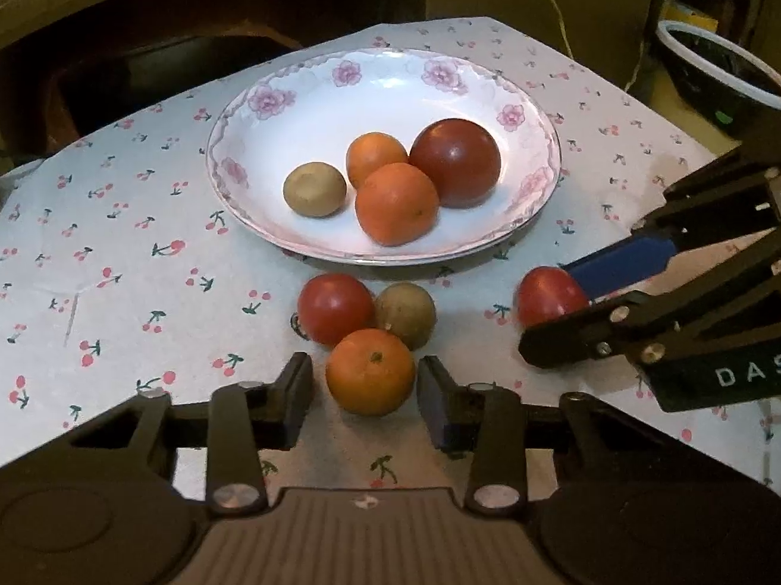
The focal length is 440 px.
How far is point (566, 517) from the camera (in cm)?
4.9
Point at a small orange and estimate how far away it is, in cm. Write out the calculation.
Pixel: (369, 371)
Opposite edges: (370, 327), (370, 416)
Size in pixels = 416 - 327 = 89 px
Actual size ≈ 3.0 cm
Distance = focal length * actual size / size in pixels = 440 * 3.0 / 89 = 14.8 cm
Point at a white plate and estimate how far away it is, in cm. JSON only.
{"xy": [301, 86], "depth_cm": 26.1}
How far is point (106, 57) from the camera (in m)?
0.302
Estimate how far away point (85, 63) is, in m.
0.292
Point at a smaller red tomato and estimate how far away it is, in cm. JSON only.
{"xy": [335, 308], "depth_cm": 15.9}
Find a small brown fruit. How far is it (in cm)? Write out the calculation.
Pixel: (314, 189)
Opposite edges: (282, 192), (347, 187)
Size in pixels = sqrt((347 - 282)^2 + (192 - 187)^2) = 65 px
Actual size ≈ 2.9 cm
Distance = focal length * actual size / size in pixels = 440 * 2.9 / 65 = 19.6 cm
